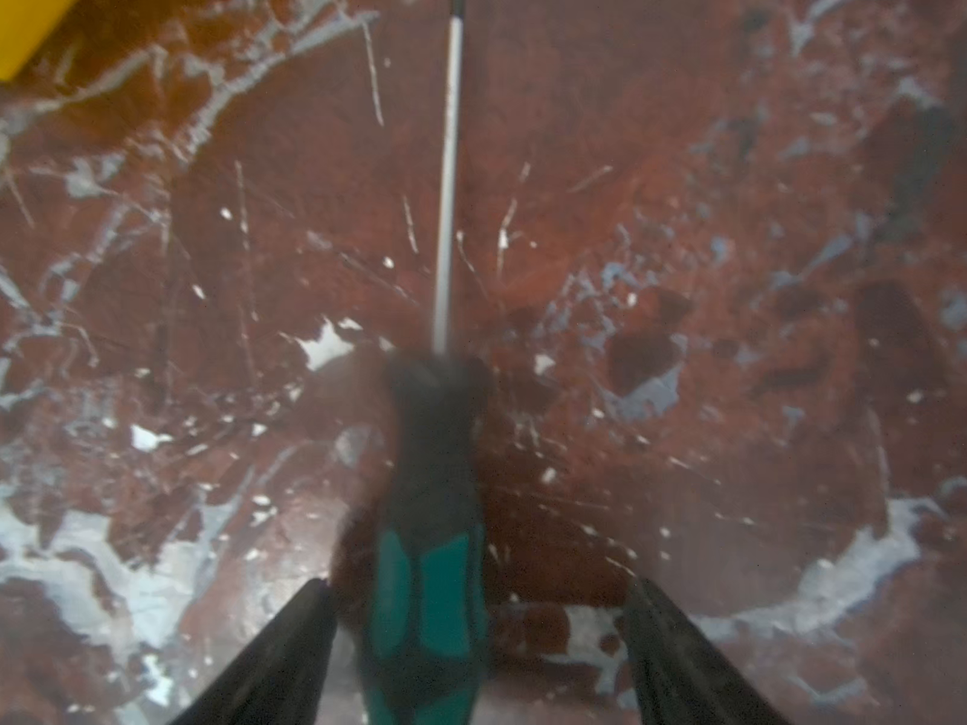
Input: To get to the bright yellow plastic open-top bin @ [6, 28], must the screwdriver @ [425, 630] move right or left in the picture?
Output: left
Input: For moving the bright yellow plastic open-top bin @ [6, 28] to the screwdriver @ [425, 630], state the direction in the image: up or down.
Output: down
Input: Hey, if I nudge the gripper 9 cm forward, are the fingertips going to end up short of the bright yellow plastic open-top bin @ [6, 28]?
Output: nope
